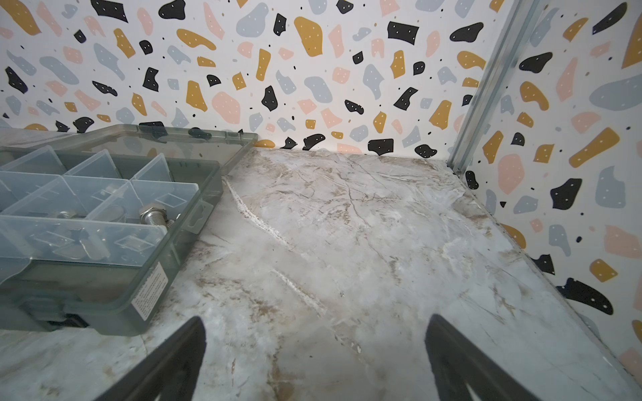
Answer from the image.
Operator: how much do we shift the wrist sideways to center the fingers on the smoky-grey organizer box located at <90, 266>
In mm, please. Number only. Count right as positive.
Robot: -226
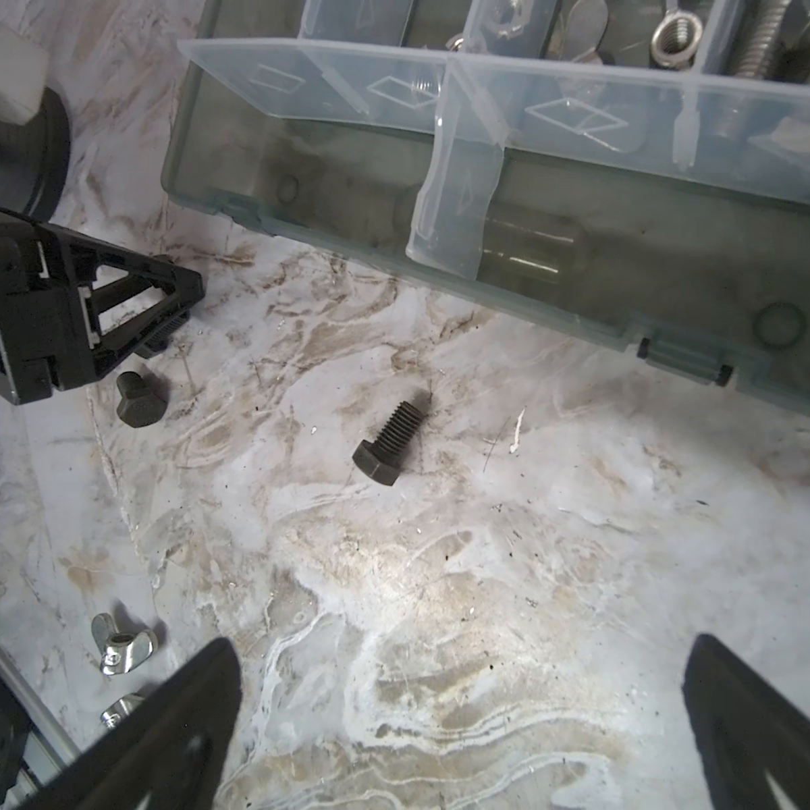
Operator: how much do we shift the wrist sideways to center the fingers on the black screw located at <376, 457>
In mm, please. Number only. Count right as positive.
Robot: -39
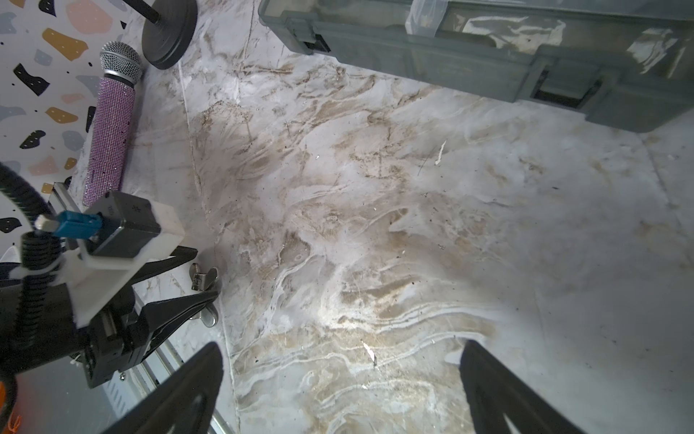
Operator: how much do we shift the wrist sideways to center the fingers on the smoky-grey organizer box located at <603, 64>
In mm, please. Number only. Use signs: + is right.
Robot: 122
